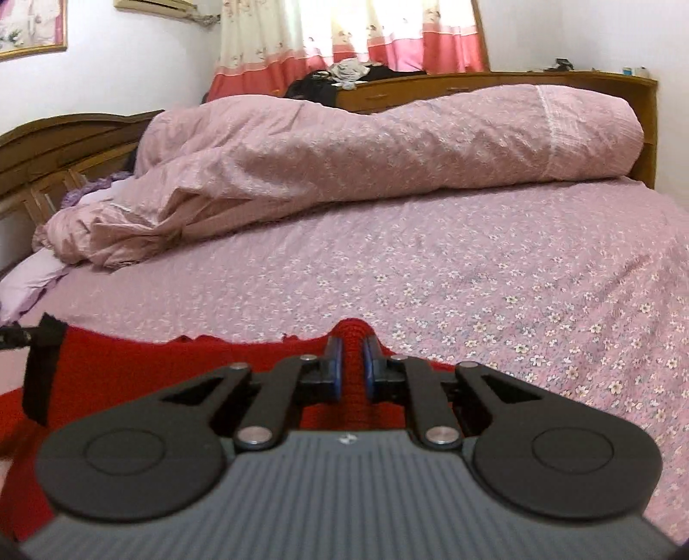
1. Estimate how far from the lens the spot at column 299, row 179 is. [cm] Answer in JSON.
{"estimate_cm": 56.3}
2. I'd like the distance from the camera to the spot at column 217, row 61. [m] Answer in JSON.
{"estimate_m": 2.144}
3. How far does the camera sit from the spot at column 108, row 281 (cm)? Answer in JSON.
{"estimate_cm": 55.9}
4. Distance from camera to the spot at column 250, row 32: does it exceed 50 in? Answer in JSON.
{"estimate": true}
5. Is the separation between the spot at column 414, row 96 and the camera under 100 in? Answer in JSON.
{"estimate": true}
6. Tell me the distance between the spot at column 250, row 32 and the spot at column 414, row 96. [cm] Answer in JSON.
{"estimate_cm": 148.3}
